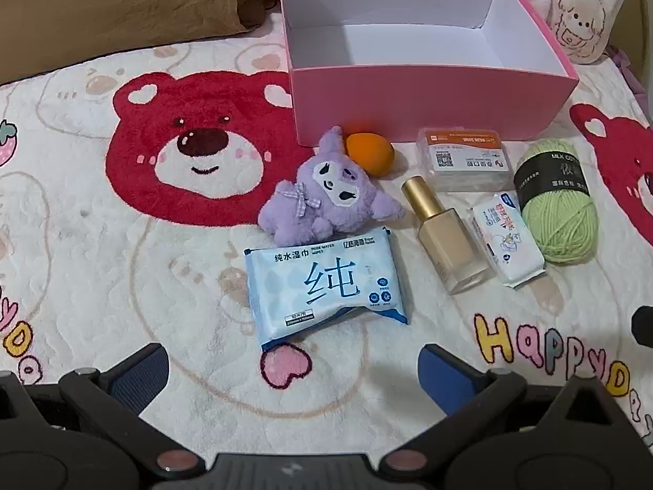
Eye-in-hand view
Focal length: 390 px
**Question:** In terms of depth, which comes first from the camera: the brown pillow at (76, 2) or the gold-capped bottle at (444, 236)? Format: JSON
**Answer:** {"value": "gold-capped bottle"}

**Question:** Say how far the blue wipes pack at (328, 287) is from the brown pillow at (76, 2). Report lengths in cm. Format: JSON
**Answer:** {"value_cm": 50.6}

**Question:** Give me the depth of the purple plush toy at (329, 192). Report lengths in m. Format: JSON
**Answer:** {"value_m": 0.321}

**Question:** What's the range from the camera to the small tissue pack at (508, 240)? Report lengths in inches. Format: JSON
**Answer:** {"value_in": 12.2}

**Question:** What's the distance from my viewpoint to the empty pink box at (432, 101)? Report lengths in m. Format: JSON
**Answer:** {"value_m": 0.317}

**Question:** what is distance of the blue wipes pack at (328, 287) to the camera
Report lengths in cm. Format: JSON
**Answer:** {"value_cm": 30.2}

